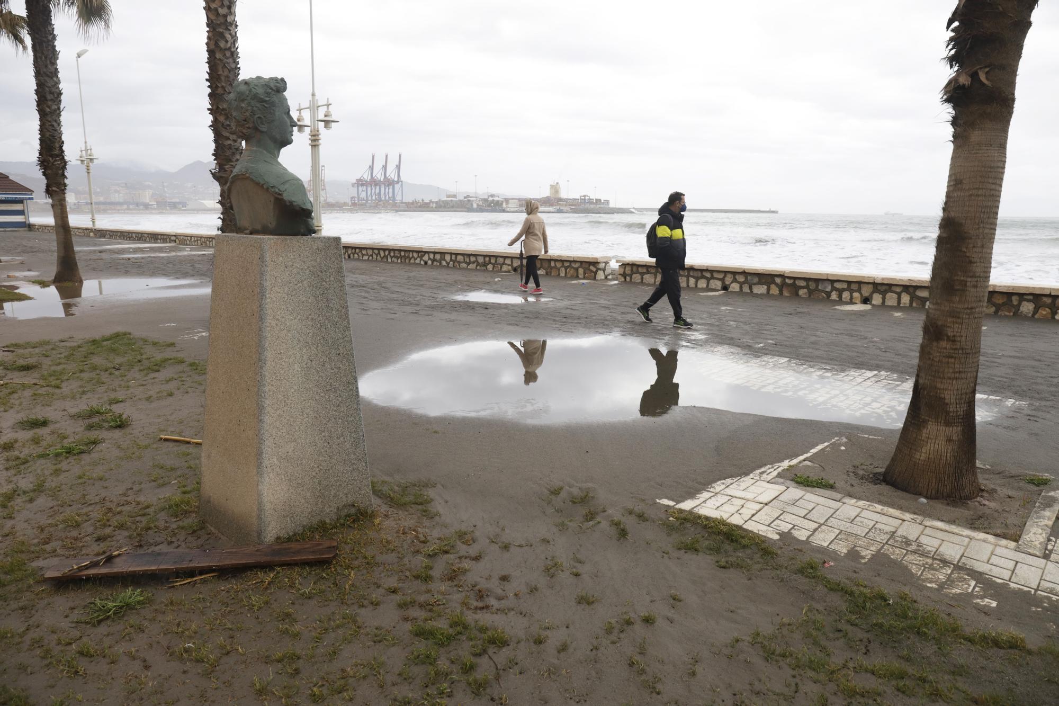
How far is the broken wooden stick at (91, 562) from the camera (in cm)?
305.1
